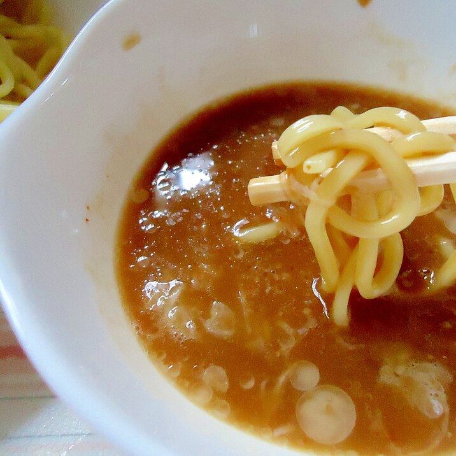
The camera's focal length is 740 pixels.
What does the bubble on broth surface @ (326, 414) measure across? 1.4 cm
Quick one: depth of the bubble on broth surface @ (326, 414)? 16.9 cm
